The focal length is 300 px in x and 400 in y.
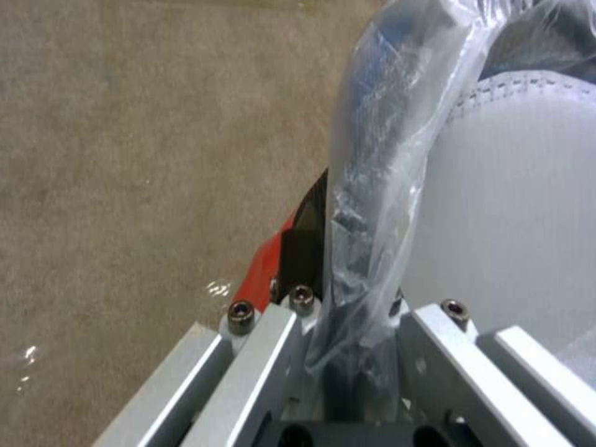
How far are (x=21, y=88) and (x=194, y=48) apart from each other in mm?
336

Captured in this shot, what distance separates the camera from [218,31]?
771 millimetres

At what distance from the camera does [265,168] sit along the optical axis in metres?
0.640

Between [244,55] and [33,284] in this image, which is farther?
[244,55]

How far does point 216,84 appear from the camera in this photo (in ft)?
2.278

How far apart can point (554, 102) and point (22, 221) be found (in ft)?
2.051

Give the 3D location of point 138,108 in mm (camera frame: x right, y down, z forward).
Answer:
(-314, -169, 604)

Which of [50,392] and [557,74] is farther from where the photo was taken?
[50,392]

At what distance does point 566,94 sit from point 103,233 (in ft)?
1.839

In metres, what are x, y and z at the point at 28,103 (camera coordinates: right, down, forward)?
(-0.476, -0.157, 0.537)

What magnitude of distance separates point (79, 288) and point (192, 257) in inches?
6.42

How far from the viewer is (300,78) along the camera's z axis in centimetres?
79.5

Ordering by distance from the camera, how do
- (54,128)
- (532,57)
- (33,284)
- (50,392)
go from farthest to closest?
1. (54,128)
2. (33,284)
3. (50,392)
4. (532,57)

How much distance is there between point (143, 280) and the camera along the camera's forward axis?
47.5 cm

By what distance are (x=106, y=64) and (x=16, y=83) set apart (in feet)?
0.487

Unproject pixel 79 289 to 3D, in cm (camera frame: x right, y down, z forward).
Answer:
(-31.8, 7.5, 44.4)

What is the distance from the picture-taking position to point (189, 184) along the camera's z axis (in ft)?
1.869

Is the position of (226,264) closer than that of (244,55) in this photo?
Yes

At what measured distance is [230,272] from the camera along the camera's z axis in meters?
0.523

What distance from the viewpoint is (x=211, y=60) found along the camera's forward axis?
720 mm

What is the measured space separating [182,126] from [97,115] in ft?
0.497

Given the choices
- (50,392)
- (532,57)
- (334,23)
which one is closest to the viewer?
(532,57)

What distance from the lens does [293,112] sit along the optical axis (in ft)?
2.410
